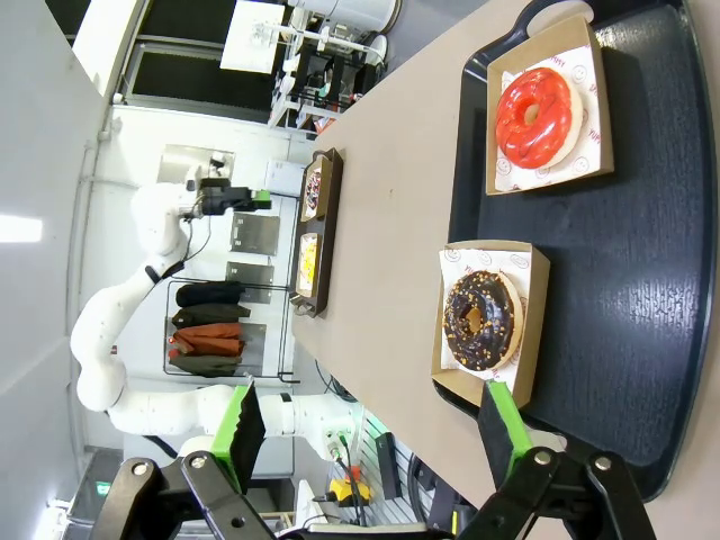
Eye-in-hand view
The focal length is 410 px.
> If you measured straight from pixel (118, 191) to pixel (504, 366) with a ruler, what would you get? No need to be exact.
4.6 m
> If you measured straight from pixel (44, 441) to pixel (393, 122) with a ruler, what would you get? No need to be exact.
4.0 m
> If you measured straight from pixel (125, 198) to pixel (300, 169) with a ruler, what would you get? No need to be exact.
2.0 m
